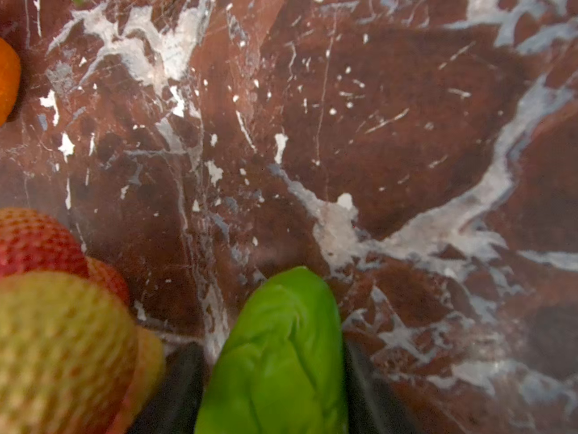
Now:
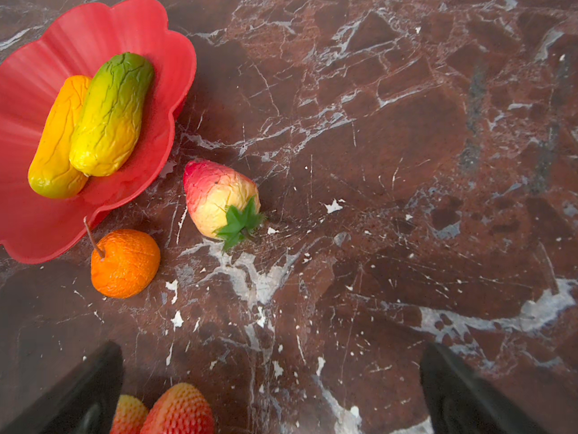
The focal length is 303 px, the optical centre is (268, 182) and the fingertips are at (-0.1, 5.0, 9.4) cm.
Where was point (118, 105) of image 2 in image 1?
out of view
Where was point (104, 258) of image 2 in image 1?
out of view
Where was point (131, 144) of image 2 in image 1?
out of view
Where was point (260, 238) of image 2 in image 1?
out of view
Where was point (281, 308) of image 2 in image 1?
[206, 77]
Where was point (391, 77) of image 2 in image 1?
out of view
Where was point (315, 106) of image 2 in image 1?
out of view
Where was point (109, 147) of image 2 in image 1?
out of view
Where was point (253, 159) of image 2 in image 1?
out of view
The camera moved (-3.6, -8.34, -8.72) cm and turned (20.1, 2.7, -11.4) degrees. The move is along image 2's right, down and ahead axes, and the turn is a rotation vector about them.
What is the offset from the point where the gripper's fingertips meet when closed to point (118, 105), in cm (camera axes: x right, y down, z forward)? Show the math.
Match in image 1: out of view, so can't triangulate
Depth ≈ 26.9 cm
Right of the camera ≈ -13.3 cm
Down from the camera ≈ -6.5 cm
Offset = (right, down, depth) - fingertips = (-13.3, -6.5, 26.9) - (-0.1, 5.0, 9.4) = (-13.2, -11.5, 17.5) cm
Between the fingers? no
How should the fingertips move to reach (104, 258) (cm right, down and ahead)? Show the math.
Match in image 1: out of view, so can't triangulate
Depth ≈ 22.0 cm
Right of the camera ≈ -11.9 cm
Down from the camera ≈ 5.1 cm
Offset = (right, down, depth) - fingertips = (-11.9, 5.1, 22.0) - (-0.1, 5.0, 9.4) = (-11.8, 0.1, 12.6) cm
Between the fingers? no
